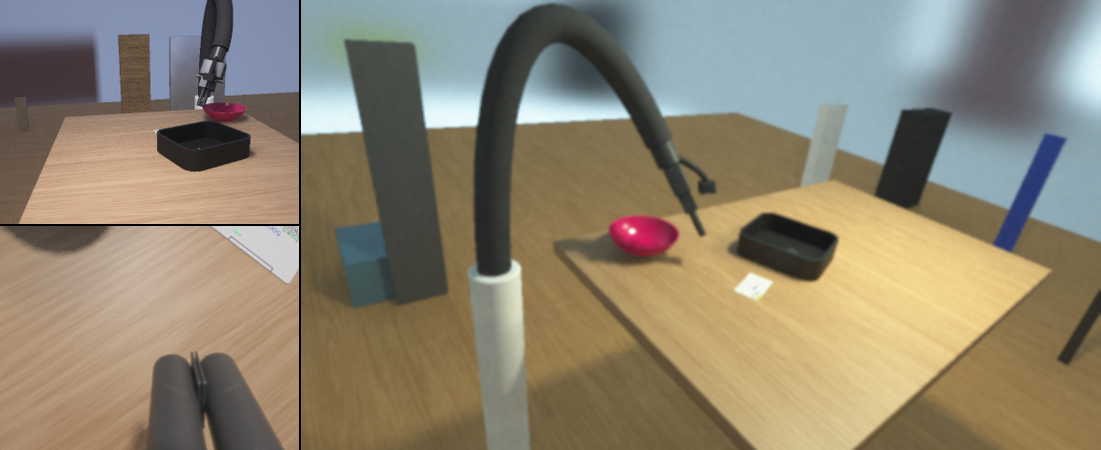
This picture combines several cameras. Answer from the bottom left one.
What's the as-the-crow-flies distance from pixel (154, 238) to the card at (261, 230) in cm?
8.6 centimeters

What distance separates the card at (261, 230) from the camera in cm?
18.1 centimeters

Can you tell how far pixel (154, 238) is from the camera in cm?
17.0 centimeters

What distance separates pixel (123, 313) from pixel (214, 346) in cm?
6.7 centimeters

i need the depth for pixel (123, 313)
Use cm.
16.1 centimeters

